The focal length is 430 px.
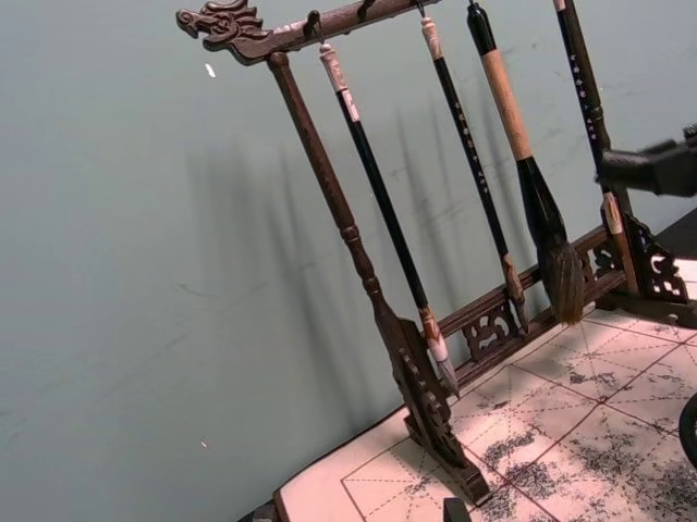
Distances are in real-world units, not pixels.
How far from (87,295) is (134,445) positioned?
0.138 metres

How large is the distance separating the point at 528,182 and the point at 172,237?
305 millimetres

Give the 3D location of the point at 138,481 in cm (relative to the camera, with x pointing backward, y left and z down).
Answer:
(-37.4, 18.6, 20.0)

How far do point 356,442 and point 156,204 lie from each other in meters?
0.300

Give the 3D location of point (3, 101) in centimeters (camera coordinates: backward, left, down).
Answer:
(-32.0, 26.0, -11.5)

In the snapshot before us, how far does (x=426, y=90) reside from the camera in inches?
17.65

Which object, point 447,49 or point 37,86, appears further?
point 447,49

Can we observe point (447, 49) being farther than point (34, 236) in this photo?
Yes

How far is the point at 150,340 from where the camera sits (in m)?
0.369

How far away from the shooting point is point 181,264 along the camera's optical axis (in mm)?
374

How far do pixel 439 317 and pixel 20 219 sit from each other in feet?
1.290

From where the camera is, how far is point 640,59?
0.550 meters

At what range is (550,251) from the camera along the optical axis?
0.367 metres

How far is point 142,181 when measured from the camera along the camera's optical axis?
0.356 m

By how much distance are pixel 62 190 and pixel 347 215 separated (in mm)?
227

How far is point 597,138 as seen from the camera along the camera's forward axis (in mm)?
387

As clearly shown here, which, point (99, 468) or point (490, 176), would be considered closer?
point (99, 468)

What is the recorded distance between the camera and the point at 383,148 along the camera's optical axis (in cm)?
43.5

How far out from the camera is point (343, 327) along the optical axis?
440 mm

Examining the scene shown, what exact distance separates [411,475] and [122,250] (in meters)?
0.313

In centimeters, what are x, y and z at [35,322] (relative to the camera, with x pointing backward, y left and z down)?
(-33.7, 25.0, 5.4)
